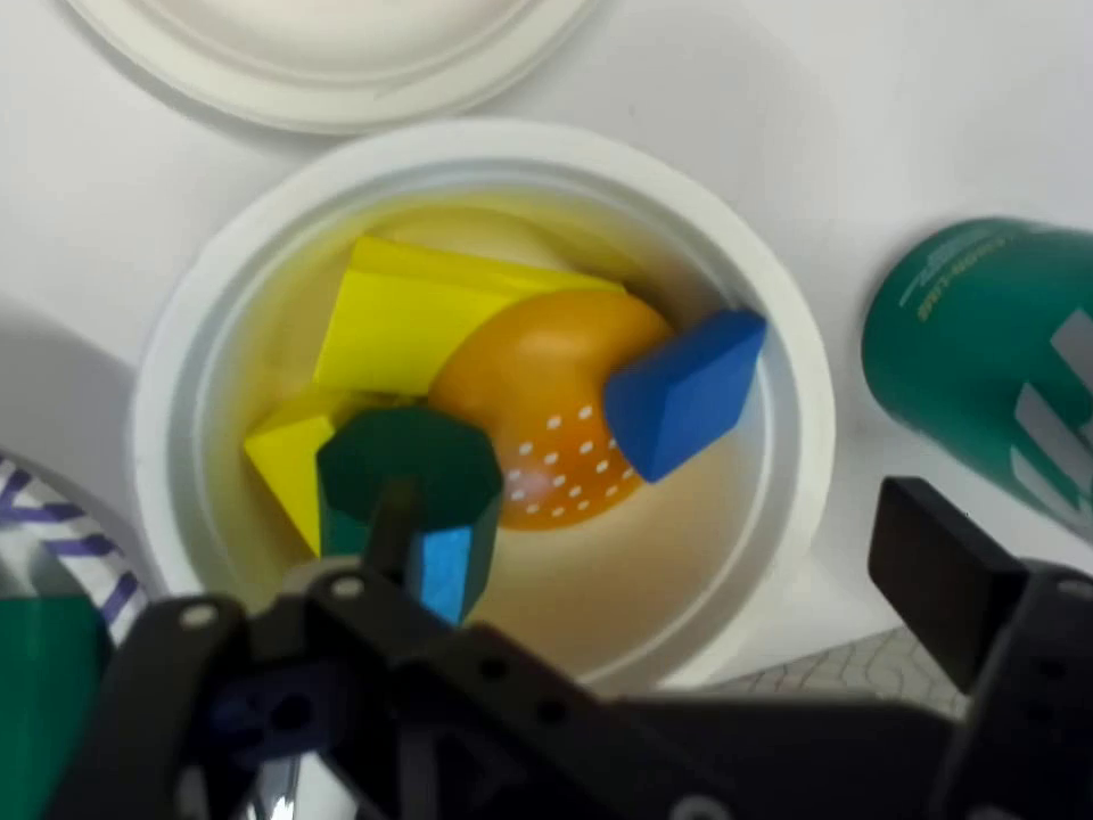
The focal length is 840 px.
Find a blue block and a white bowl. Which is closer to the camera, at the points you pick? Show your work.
Blue block: pixel (688, 392), depth ≈ 18.0 cm
White bowl: pixel (631, 587), depth ≈ 21.9 cm
Depths: 18.0 < 21.9
Answer: blue block
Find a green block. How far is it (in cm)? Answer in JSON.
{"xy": [426, 449], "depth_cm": 17.9}
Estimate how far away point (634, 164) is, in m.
0.172
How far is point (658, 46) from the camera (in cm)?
21.8
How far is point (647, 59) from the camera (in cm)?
21.9
